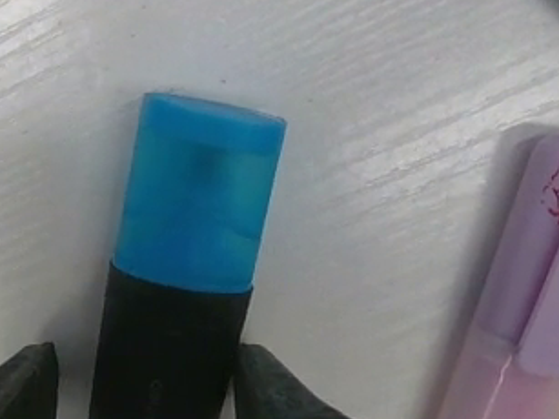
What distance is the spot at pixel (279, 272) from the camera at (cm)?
About 14.6 cm.

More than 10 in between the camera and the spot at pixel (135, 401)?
Nope.

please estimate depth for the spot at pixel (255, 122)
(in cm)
About 12.5 cm.

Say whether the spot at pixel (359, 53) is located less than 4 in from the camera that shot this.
Nope.

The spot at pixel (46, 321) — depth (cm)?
About 14.0 cm.

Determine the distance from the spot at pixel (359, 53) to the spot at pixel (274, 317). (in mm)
About 54 mm.

